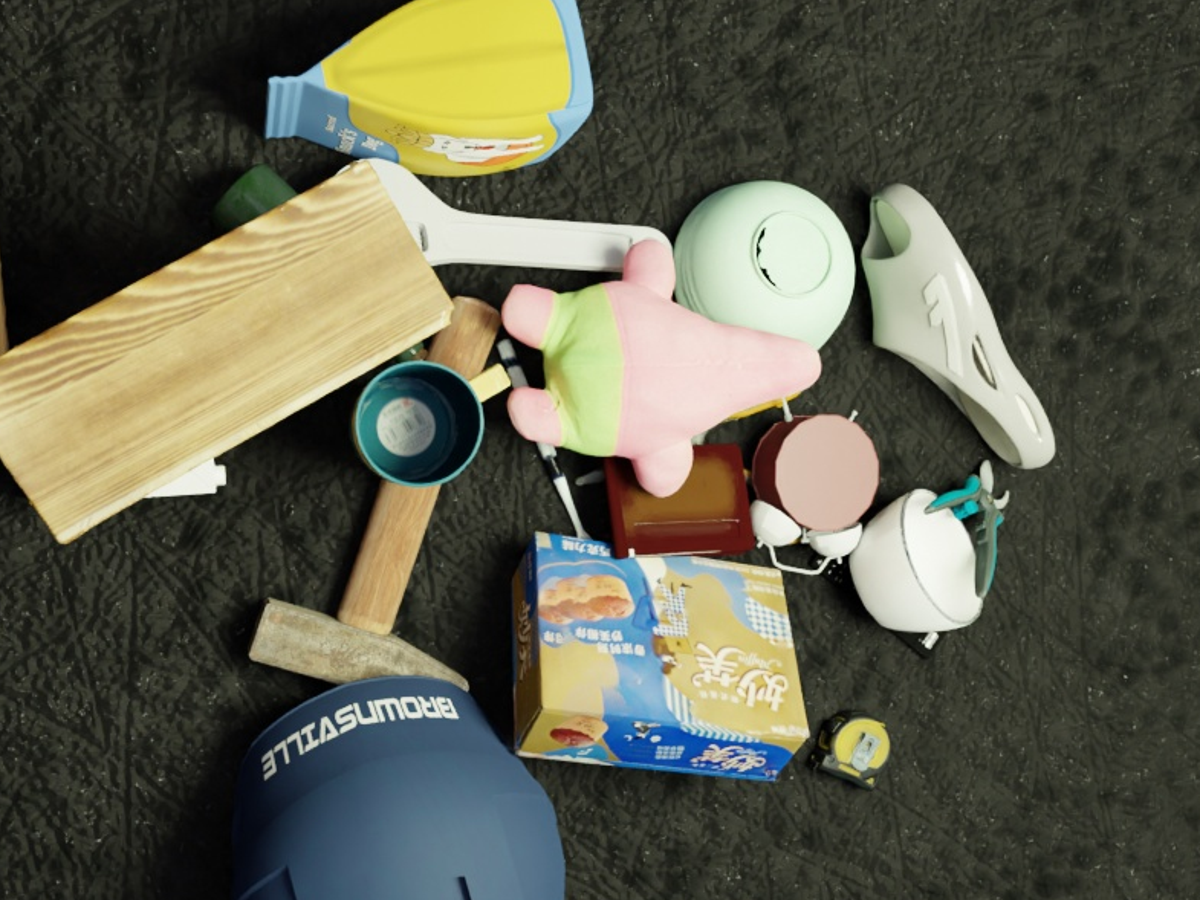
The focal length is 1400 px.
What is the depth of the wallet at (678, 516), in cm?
107.3
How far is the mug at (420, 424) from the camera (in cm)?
96.3
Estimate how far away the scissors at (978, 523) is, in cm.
115.4
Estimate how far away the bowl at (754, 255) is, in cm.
109.1
